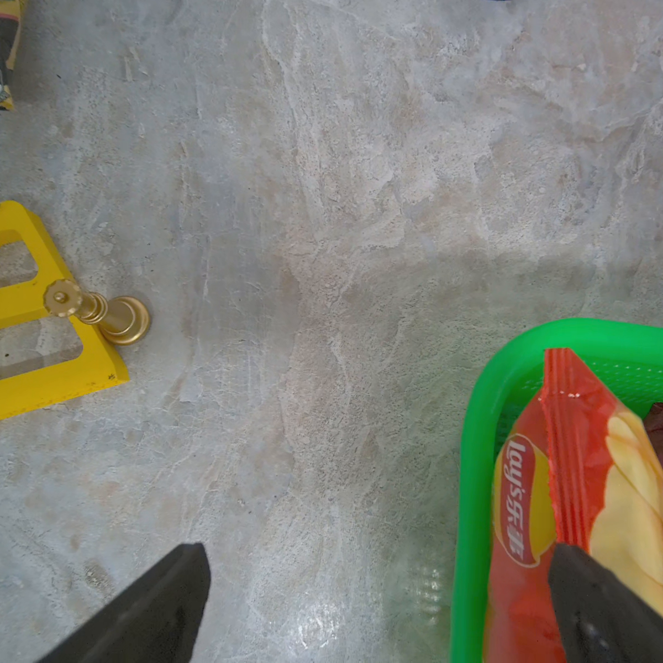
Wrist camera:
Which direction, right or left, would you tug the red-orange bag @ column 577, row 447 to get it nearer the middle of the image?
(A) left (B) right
A
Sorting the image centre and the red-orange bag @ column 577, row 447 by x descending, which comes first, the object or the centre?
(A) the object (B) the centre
A
